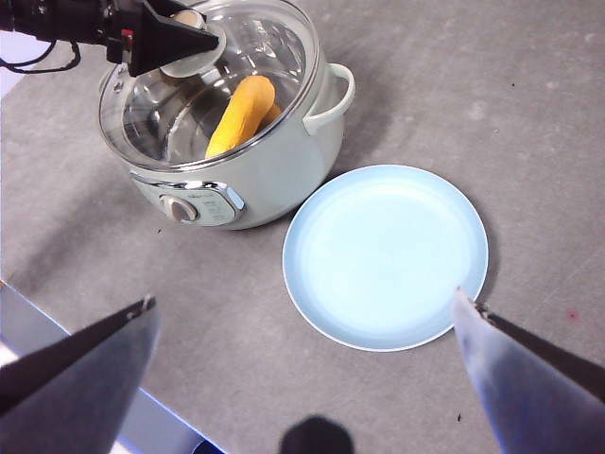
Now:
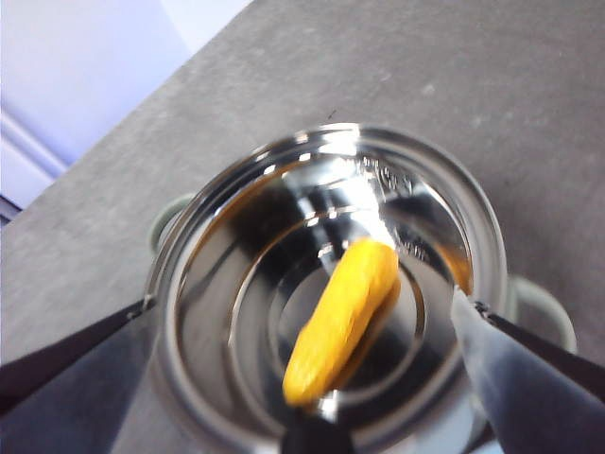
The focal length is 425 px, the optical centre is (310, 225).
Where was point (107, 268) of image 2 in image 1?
[55, 158]
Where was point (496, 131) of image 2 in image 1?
[340, 20]
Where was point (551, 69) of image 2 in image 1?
out of view
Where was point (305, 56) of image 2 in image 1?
out of view
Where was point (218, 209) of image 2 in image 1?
hidden
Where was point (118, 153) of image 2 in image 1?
[48, 78]
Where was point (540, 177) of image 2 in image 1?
[367, 44]
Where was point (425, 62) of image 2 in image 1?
out of view
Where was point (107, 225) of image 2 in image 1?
[49, 130]
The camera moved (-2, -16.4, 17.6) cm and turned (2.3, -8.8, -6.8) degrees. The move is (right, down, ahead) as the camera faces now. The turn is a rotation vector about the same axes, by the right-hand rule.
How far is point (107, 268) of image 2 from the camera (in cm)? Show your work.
In image 1: (55, 158)
Lens distortion: small
Corrected for the turn = (55, 158) rotated by (-2.3, 8.8, 6.8) degrees = (146, 156)
Parallax in y = 156 − 268 = -112 px
Pixels from centre = 156 − 225 = -69 px
Depth = (focal length × move down − pixels from centre × move ahead) ÷ parallax = (425 × (-16.4) − (-69) × 17.6) ÷ (-112) = (-6970 − (-1214.4)) ÷ (-112) = -5755.6 ÷ (-112) = 51.4 cm
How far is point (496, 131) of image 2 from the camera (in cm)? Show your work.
In image 1: (340, 20)
Lens distortion: small
Corrected for the turn = (340, 20) rotated by (-2.3, 8.8, 6.8) degrees = (429, 44)
Parallax in y = 44 − 131 = -87 px
Pixels from centre = 44 − 225 = -181 px
Depth = (focal length × move down − pixels from centre × move ahead) ÷ parallax = (425 × (-16.4) − (-181) × 17.6) ÷ (-87) = (-6970 − (-3185.6)) ÷ (-87) = -3784.4 ÷ (-87) = 43.5 cm
